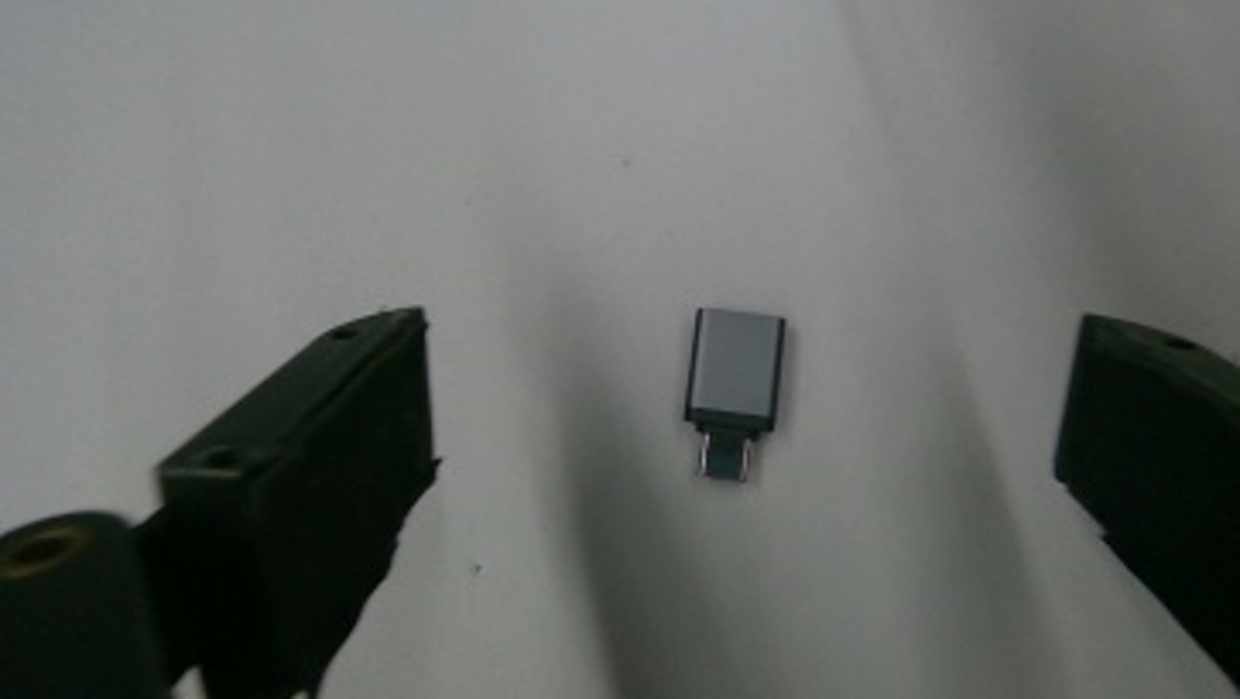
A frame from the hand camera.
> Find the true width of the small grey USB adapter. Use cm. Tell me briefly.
roughly 1.3 cm
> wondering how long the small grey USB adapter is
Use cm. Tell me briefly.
About 2.7 cm.
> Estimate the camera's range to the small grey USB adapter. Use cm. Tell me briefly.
It's 12.0 cm away.
